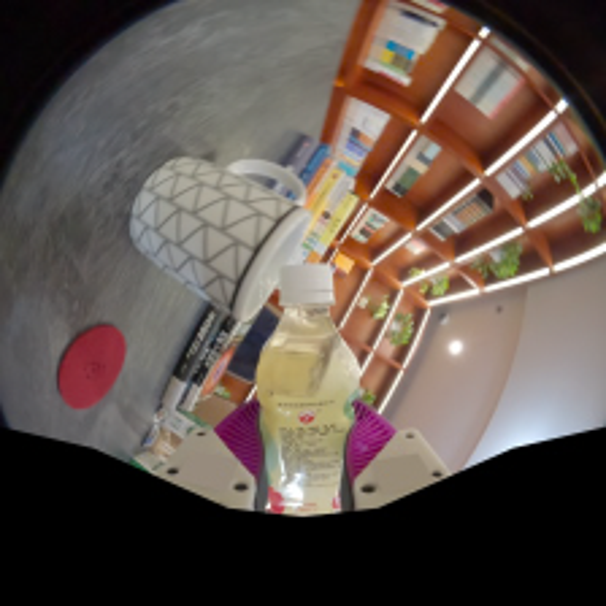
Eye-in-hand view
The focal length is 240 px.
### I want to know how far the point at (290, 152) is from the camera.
10.6in or so.

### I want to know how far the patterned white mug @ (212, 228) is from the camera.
4.0in or so.

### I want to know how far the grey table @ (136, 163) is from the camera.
3.3in or so.

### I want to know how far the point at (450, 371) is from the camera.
73.4in or so.

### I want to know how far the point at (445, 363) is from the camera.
79.2in or so.

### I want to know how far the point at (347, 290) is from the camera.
102.8in or so.

